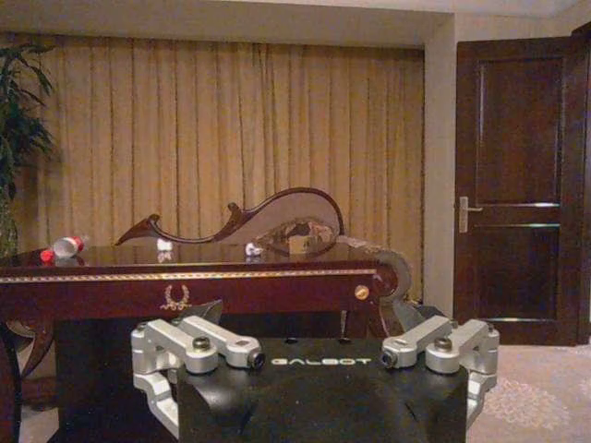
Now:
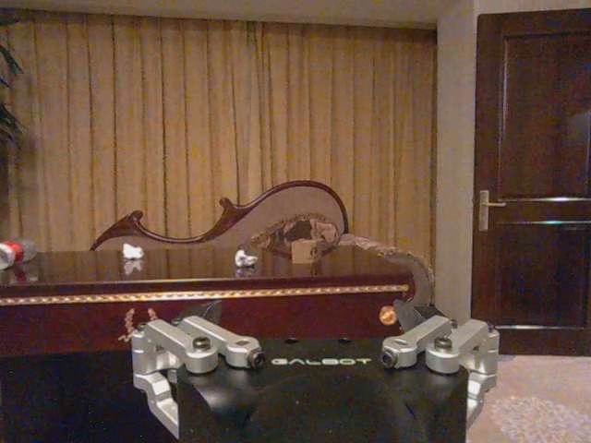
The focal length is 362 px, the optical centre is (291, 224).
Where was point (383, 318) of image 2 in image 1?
[358, 294]
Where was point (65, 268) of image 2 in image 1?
[115, 256]
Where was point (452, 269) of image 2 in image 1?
[438, 268]
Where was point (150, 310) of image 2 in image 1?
[183, 286]
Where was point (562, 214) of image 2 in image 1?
[534, 218]
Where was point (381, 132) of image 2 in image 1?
[375, 143]
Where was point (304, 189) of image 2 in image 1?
[303, 195]
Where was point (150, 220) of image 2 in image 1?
[164, 223]
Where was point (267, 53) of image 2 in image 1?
[270, 72]
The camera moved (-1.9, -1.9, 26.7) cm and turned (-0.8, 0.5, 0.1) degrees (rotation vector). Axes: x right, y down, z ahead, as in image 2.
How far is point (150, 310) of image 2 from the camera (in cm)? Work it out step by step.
In image 1: (183, 286)
Lens distortion: small
Corrected for the turn = (183, 286) rotated by (0.8, -0.5, -0.1) degrees = (180, 281)
Shift in x = 180 − 150 = 30 px
Pixels from centre = 180 − 291 = -111 px
Depth = (focal length × move right − pixels from centre × move ahead) ÷ shift = (362 × (-1.9) − (-111) × 26.7) ÷ 30 = (-687.8 − (-2963.7)) ÷ 30 = 2275.9 ÷ 30 = 75.9 cm
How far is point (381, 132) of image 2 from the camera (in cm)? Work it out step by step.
In image 1: (375, 143)
Lens distortion: small
Corrected for the turn = (375, 143) rotated by (0.8, -0.5, -0.1) degrees = (372, 138)
Shift in x = 372 − 381 = -9 px, too small to triangulate
Estimated depth ≈ 295.1 cm
